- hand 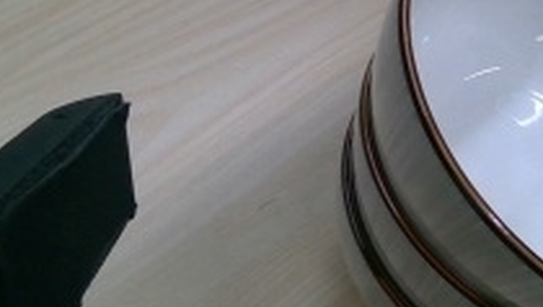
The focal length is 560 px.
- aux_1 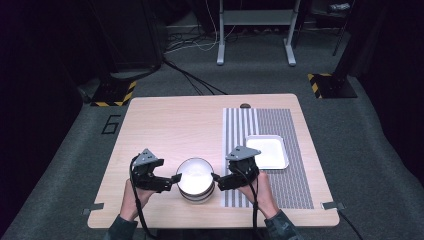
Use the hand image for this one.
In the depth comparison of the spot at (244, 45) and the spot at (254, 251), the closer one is the spot at (254, 251).
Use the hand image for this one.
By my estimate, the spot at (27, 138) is 0.082 m from the camera.
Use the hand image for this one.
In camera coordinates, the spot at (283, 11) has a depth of 0.282 m.
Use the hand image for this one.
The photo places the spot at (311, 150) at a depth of 0.243 m.
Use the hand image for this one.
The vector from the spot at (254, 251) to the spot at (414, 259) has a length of 0.099 m.
